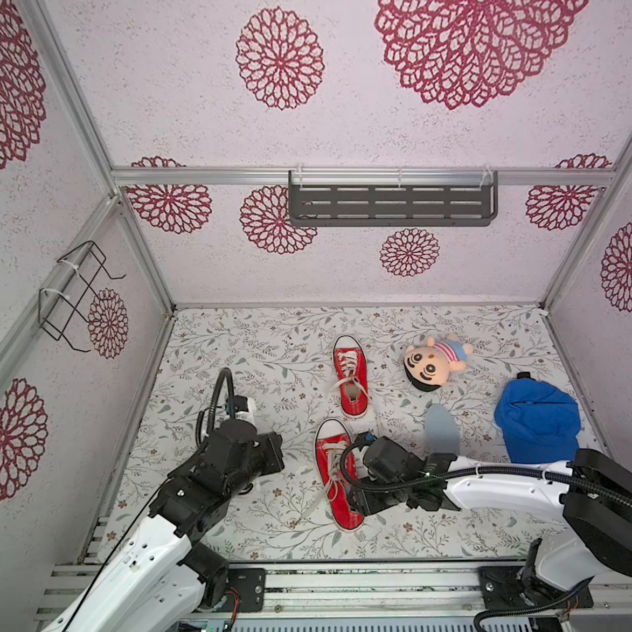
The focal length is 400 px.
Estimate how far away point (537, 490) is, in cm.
49.2
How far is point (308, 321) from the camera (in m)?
1.203
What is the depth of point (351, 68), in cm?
78.9
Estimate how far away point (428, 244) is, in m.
1.128
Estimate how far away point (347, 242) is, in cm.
112.3
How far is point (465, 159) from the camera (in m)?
0.939
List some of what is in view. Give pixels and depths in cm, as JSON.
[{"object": "cartoon boy plush doll", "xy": [428, 366], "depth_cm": 98.7}]
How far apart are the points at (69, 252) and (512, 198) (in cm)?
102.4
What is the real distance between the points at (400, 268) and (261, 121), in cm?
54.2
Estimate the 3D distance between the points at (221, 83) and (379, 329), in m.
0.704
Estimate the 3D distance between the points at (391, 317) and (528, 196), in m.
0.479
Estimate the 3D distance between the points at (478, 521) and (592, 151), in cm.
87.5
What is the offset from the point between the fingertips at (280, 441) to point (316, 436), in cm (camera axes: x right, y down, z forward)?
6.3, 1.9, 12.9
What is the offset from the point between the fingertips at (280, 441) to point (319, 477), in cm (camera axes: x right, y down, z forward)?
7.1, 10.0, 8.5
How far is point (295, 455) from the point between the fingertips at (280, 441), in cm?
15.2
